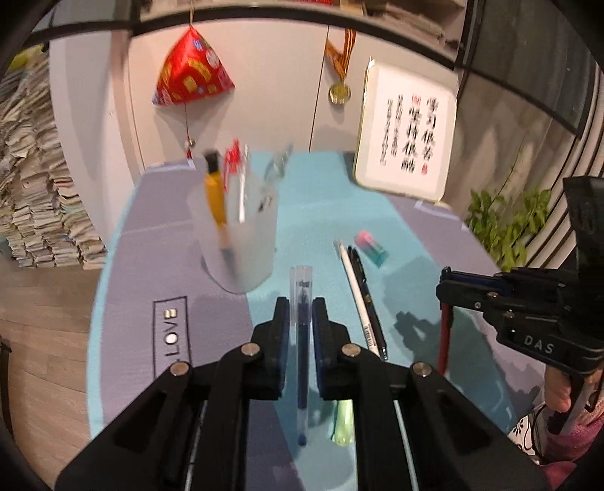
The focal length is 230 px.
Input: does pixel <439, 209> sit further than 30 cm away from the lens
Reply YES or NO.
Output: YES.
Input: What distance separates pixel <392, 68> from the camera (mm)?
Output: 302 mm.
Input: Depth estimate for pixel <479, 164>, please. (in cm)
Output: 64.3 cm.
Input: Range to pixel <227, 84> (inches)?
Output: 17.5 in.
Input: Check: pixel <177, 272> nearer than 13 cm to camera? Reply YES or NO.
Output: NO.
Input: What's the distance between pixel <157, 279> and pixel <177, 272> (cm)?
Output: 2.5 cm.
